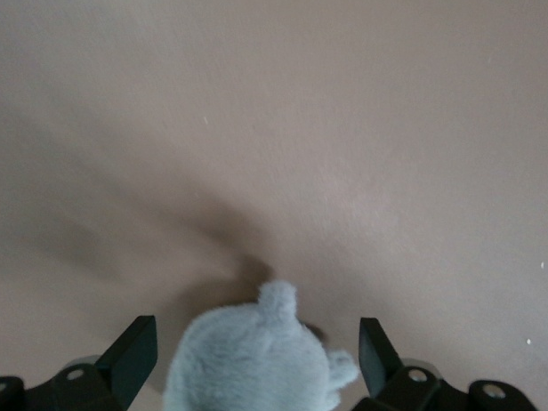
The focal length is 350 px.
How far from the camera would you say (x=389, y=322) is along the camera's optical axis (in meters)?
0.24

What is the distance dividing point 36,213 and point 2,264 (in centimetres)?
3.2

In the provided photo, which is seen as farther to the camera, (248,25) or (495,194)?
(495,194)

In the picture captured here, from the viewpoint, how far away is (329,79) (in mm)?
188

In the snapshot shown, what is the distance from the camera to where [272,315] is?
0.578 feet

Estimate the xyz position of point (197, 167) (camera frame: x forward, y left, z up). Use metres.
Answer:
(0.185, 0.041, 0.020)

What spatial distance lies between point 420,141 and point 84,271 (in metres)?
0.21

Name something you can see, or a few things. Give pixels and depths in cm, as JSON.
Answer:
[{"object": "plush toy", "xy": [259, 363], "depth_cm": 16.3}]

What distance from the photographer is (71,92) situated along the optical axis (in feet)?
0.54

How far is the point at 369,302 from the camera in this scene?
0.23 meters

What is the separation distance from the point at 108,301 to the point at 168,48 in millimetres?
139

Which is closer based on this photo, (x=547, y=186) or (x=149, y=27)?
(x=149, y=27)

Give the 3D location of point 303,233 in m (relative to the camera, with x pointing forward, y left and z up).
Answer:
(0.207, -0.018, -0.017)

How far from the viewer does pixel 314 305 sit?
0.22 meters

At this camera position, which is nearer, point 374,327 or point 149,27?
point 374,327

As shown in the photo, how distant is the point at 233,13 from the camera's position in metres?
0.17

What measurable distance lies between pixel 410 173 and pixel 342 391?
15.9 centimetres

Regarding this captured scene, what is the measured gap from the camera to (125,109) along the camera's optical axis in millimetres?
171
